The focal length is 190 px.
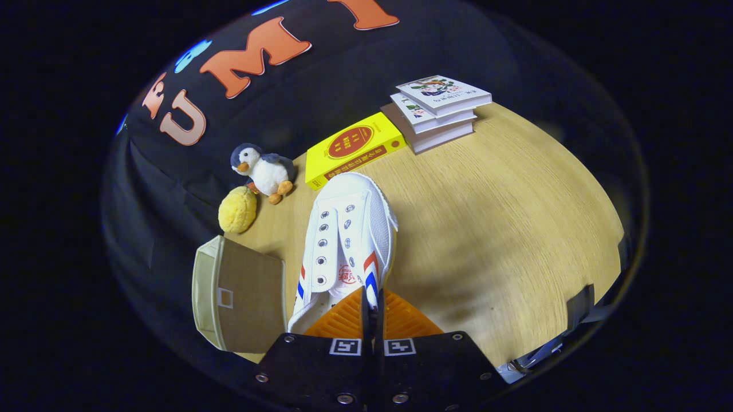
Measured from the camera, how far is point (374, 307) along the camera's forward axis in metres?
0.113

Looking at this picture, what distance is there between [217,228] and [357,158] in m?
1.006

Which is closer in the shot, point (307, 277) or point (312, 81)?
point (307, 277)

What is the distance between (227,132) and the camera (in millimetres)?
525

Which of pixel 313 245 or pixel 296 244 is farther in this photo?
pixel 296 244

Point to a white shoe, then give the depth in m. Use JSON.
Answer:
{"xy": [350, 240], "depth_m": 0.149}

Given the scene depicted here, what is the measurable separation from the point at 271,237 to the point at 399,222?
1.135 ft

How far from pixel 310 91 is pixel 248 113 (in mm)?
258

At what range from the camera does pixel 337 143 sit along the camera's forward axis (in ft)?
1.599

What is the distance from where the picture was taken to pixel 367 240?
14.1 cm

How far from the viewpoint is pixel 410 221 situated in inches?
12.09

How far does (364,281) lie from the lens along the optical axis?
0.419 ft

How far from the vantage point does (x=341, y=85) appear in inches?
18.85

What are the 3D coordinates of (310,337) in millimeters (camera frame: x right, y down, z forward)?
(-29, 66, 66)

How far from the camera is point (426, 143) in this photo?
0.370m

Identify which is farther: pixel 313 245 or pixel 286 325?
pixel 286 325

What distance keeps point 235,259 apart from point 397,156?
42.0 centimetres

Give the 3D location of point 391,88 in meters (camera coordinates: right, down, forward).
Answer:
(0.067, -0.494, 0.510)
